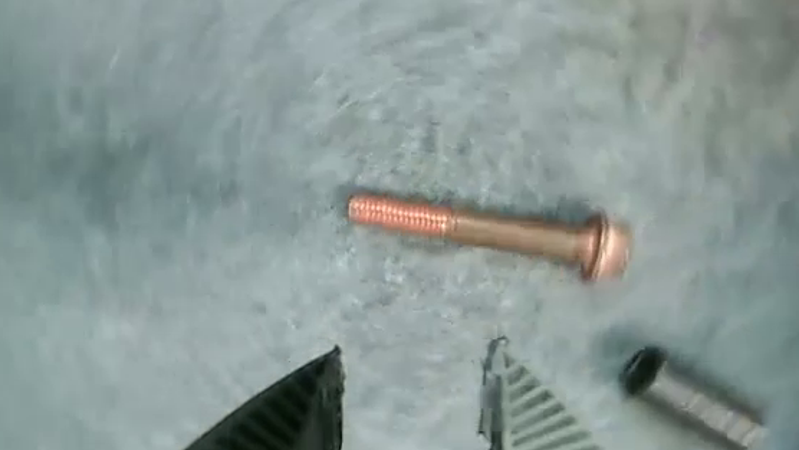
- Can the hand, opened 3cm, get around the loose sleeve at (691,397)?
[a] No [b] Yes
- b
